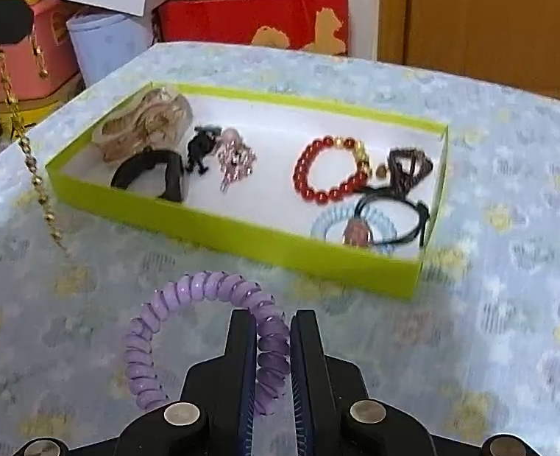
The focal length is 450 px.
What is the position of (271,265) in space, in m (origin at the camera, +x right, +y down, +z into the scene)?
(-0.005, 0.023, 0.275)

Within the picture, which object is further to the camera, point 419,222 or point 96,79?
point 96,79

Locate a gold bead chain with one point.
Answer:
[26, 148]

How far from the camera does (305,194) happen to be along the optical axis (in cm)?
31.5

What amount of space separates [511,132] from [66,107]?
1.528 ft

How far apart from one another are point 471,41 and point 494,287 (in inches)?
36.85

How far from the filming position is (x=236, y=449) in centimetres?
7.5

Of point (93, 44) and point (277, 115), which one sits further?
point (93, 44)

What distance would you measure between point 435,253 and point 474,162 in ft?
0.378

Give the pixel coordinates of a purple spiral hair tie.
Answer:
(154, 321)

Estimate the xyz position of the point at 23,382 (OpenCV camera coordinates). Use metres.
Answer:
(-0.143, 0.088, 0.215)

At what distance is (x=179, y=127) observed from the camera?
38.0 centimetres

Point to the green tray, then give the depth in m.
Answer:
(243, 233), 0.263 m

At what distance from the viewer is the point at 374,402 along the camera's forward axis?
81 millimetres

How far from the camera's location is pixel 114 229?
304 mm

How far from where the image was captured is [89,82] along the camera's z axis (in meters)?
0.882

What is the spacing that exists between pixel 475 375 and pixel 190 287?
160 millimetres

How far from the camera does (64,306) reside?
10.06 inches

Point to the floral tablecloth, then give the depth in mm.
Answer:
(530,306), 239 mm

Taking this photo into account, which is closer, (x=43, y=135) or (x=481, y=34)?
(x=43, y=135)

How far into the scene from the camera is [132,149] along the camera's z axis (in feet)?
1.143
